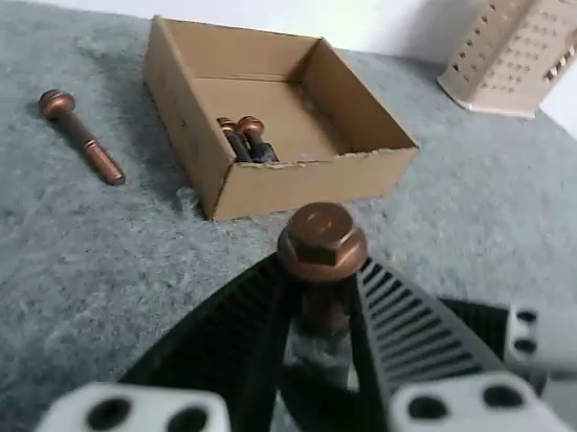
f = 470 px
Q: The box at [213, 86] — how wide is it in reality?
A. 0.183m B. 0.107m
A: A. 0.183m
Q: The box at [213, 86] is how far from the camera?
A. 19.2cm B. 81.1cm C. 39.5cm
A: C. 39.5cm
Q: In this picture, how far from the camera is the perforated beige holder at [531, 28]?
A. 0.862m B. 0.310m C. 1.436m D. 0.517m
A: D. 0.517m
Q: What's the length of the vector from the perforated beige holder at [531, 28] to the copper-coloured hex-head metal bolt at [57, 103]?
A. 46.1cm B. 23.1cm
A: A. 46.1cm
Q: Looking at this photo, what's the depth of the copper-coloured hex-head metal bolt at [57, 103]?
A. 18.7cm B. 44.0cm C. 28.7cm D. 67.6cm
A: C. 28.7cm
